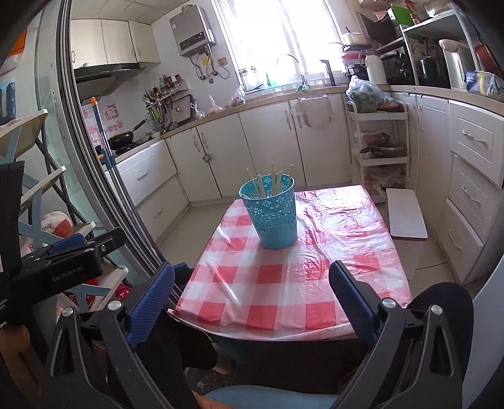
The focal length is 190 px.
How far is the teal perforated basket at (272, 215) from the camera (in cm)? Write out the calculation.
Real span ≈ 10.6 cm
Opposite edges: (250, 217), (295, 209)
Span in the image = √((295 − 250)² + (217 − 209)²) = 46 px
Distance = focal length × real span ÷ span in the image = 190 × 10.6 ÷ 46 = 43.8 cm
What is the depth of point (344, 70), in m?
1.290
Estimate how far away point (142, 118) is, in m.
1.819
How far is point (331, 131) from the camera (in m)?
1.167
